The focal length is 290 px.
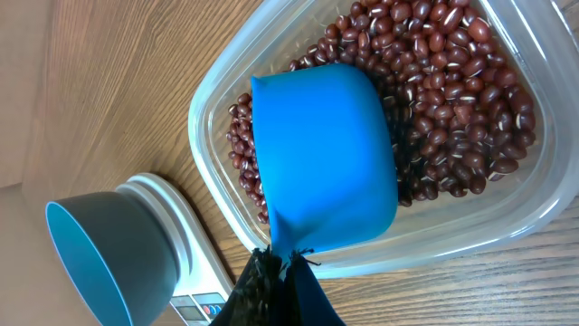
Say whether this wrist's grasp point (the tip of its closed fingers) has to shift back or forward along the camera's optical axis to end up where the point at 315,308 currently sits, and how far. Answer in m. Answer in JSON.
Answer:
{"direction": "back", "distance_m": 0.035}

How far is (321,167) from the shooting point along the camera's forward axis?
10.7cm

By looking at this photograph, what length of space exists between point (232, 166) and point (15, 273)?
1.031 meters

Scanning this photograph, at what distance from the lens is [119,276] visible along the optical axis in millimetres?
246

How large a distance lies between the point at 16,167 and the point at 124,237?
761mm

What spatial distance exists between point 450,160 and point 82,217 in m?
0.283

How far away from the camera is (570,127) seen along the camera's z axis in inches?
2.95

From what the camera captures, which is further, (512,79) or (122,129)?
(122,129)

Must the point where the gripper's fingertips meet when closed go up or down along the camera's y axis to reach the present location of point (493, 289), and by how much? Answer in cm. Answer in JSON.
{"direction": "down", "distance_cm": 4.0}

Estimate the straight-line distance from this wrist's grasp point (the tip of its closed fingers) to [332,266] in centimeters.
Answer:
5.4

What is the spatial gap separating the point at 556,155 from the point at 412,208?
62 mm

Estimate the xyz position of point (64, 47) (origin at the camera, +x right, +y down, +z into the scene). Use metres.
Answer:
(-0.304, -0.156, 0.398)

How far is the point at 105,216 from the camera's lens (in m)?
0.266

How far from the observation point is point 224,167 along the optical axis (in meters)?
0.174

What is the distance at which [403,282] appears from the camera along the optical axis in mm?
203

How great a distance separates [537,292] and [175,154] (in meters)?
0.313

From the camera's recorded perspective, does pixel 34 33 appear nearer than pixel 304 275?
No

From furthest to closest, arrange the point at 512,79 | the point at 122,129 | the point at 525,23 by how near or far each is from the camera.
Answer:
the point at 122,129, the point at 512,79, the point at 525,23

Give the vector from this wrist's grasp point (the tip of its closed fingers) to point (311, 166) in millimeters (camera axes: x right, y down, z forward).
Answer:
(9, -33, 12)

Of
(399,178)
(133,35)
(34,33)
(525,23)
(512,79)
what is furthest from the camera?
(34,33)

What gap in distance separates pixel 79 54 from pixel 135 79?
0.132 m

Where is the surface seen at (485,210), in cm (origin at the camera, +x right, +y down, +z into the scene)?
(7.2, 1.8, 10.5)

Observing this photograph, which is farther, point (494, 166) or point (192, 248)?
point (192, 248)

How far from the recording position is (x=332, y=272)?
142 mm

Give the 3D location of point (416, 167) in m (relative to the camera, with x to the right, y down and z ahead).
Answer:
(0.057, 0.002, 0.128)

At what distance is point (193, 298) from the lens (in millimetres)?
363

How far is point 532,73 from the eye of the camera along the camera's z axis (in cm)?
7.7
